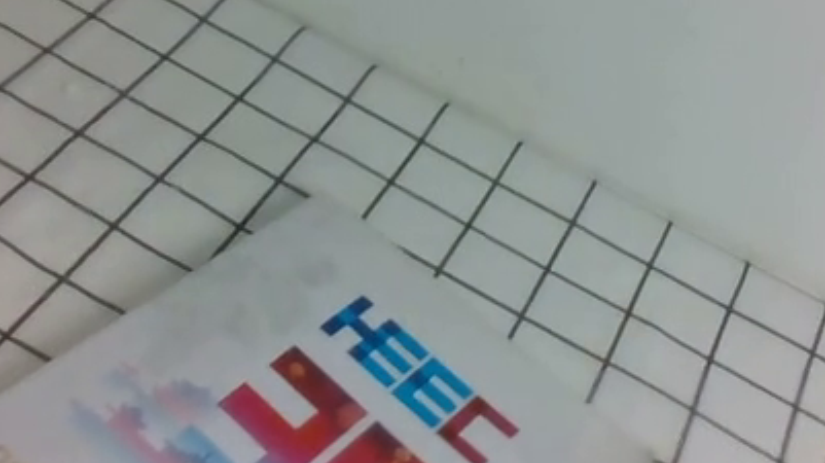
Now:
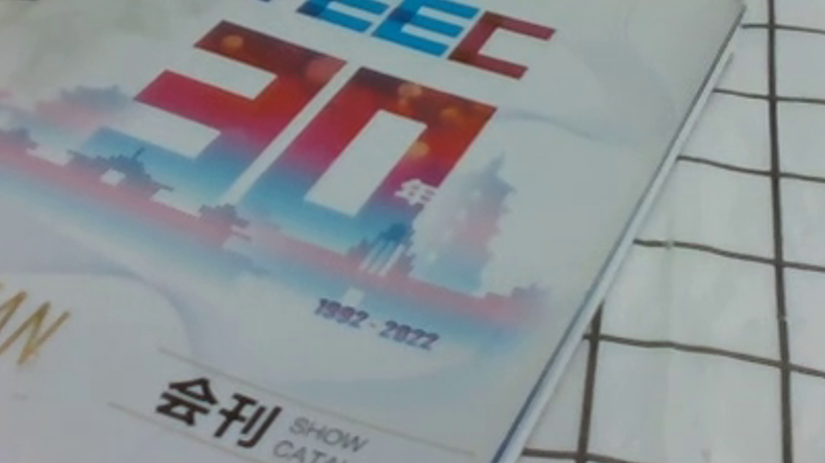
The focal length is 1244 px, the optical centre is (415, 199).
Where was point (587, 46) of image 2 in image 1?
[536, 451]
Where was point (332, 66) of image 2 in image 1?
[356, 414]
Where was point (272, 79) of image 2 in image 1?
[314, 413]
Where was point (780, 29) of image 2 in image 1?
out of view
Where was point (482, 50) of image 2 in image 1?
[462, 432]
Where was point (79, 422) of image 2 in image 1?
out of view
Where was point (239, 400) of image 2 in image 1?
out of view
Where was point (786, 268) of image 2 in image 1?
out of view
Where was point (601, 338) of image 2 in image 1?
out of view
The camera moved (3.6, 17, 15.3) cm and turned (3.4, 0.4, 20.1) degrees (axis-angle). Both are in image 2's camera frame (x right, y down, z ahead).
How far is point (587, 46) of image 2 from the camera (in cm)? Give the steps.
In image 1: (536, 451)
Lens distortion: small
With the camera's turn undone = (536, 451) rotated by (-3.4, -0.4, -20.1) degrees = (622, 471)
Parallax in y = 471 − 46 = 425 px
Pixels from centre = 471 − 199 = 272 px
Depth = (focal length × move down − pixels from centre × move ahead) ÷ parallax = (1244 × 17 − 272 × 15.3) ÷ 425 = (21148 − 4161.6) ÷ 425 = 16986.4 ÷ 425 = 40.0 cm
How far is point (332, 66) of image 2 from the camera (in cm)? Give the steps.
In image 1: (356, 414)
Lens distortion: small
With the camera's turn undone = (356, 414) rotated by (-3.4, -0.4, -20.1) degrees = (438, 498)
Parallax in y = 498 − 66 = 432 px
Pixels from centre = 498 − 199 = 299 px
Depth = (focal length × move down − pixels from centre × move ahead) ÷ parallax = (1244 × 17 − 299 × 15.3) ÷ 432 = (21148 − 4574.7) ÷ 432 = 16573.3 ÷ 432 = 38.4 cm
